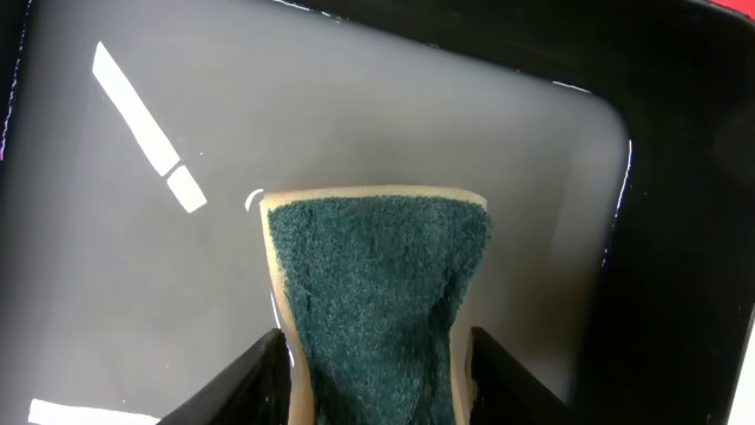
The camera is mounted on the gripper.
Query: Say how far the tool tip is from the green sponge near column 379, row 253. Reply in plain English.
Result: It measures 3 cm.
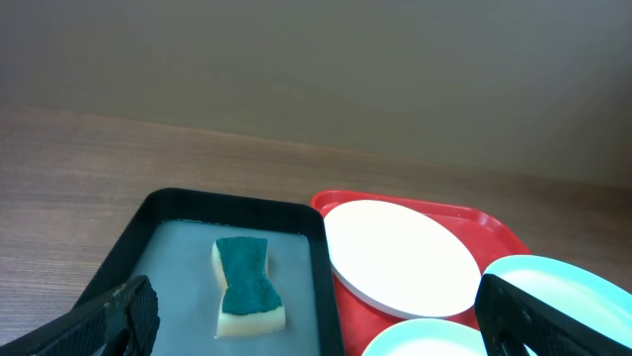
Query: Say how far the tool tip is from the red tray near column 490, row 241. Reply in plain English.
Result: It measures 45 cm.
